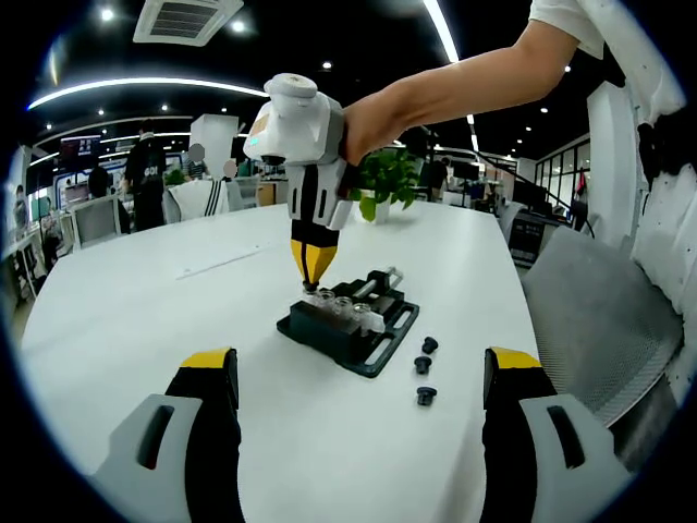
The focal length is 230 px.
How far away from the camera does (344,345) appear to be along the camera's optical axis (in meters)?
0.21

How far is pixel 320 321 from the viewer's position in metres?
0.22

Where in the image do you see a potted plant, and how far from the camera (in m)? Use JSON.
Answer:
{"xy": [383, 180], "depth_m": 0.785}

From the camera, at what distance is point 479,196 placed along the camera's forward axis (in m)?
4.30

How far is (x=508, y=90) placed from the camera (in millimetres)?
145

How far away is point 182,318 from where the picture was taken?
0.821 feet

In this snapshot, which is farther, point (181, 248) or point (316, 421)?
point (181, 248)

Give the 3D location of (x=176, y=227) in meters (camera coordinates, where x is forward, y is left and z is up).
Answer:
(0.734, 0.737, 0.110)

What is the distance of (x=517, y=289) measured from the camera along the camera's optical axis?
39.3 centimetres

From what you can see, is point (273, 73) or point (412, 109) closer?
point (412, 109)

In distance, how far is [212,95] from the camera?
350.7 cm

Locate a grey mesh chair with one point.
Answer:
[594,328]

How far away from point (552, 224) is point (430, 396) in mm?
3107

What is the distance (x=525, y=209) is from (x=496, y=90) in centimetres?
311.6

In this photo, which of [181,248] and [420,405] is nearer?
[420,405]

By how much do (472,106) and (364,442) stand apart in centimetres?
31.0

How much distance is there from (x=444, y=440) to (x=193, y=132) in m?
6.87

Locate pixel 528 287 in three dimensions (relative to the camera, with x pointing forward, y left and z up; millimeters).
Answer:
(381, -359, -69)

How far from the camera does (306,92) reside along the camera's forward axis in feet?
0.46
